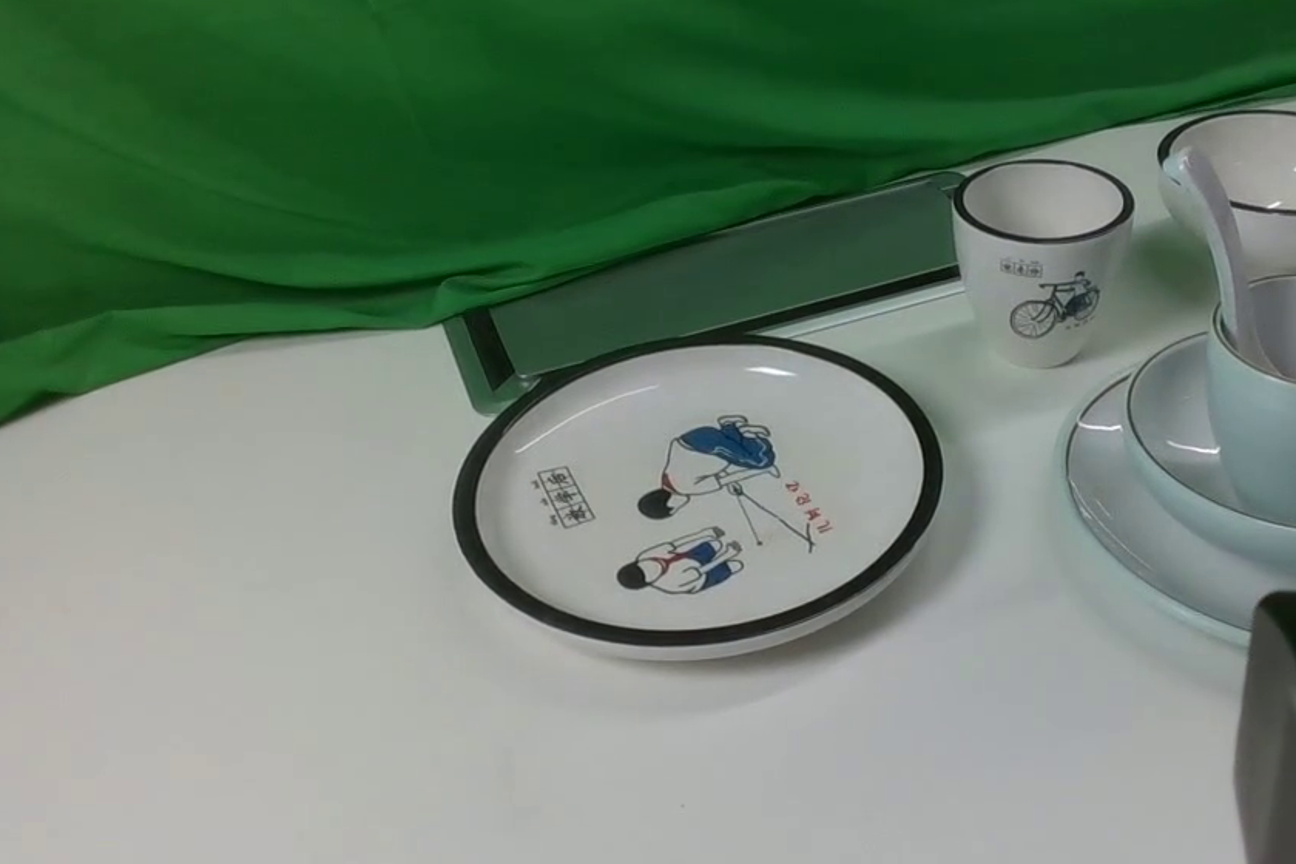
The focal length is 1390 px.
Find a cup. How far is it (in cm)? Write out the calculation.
Position in the image: (1040, 209)
Edge pixels: (1043, 159), (1043, 367)
Span in the image = 367 - 159 = 208 px
Actual span ≈ 9.3 cm
Depth = focal length × actual span / span in the image = 1390 × 9.3 / 208 = 62.1 cm
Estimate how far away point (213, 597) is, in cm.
52.8
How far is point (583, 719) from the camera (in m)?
0.47
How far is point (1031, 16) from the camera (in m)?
0.78
